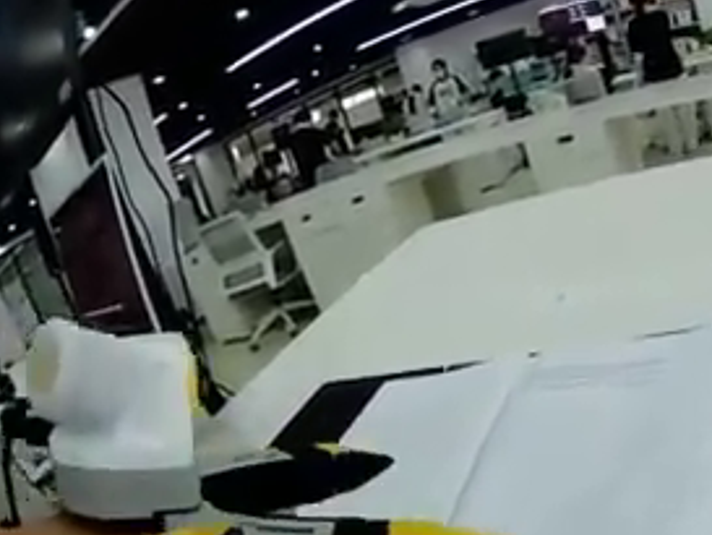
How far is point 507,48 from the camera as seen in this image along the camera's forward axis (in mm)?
5460

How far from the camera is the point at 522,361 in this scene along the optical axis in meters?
0.50

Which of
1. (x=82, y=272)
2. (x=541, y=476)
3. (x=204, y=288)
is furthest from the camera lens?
(x=204, y=288)

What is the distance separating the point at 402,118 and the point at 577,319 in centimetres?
575.2

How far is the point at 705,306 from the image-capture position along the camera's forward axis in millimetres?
451

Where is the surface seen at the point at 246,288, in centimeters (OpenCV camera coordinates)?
(-70.2, 12.0, 345.1)

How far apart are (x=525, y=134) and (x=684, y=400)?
7.751ft

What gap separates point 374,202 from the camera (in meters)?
2.86

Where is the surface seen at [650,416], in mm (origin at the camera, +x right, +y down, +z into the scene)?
(204, 106, 338)

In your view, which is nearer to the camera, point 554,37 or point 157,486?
point 157,486

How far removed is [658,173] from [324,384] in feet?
2.55

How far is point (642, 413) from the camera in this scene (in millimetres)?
345

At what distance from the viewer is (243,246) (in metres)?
3.49

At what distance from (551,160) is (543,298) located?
1910mm

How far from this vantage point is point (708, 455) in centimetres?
27.3

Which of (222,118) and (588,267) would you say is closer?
(588,267)

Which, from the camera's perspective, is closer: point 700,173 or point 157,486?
point 157,486

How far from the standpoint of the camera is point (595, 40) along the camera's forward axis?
14.681 feet

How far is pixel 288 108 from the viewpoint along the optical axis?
629.7 centimetres

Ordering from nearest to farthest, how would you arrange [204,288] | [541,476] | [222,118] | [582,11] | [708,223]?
[541,476], [708,223], [204,288], [582,11], [222,118]

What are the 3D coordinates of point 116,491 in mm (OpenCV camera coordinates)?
(-97, 78, 182)

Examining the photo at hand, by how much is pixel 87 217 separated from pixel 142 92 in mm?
4864

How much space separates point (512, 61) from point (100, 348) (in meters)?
5.97
